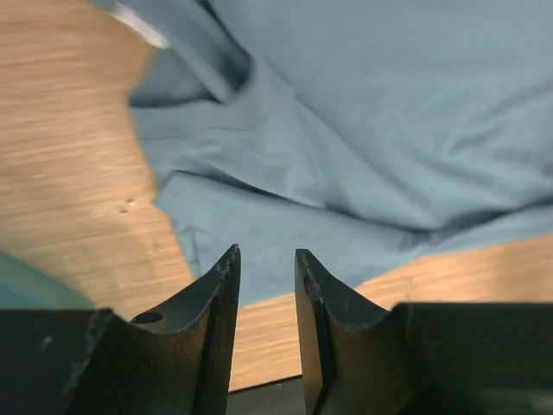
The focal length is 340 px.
Q: If you pull the small white label seen at (123, 13) toward the centre of the photo, on which side of it are you, right or left?
A: Right
Q: Is the small white label seen at (123, 13) more or less of a hazard to an arm working on the right side of the view than to one on the left?
A: Less
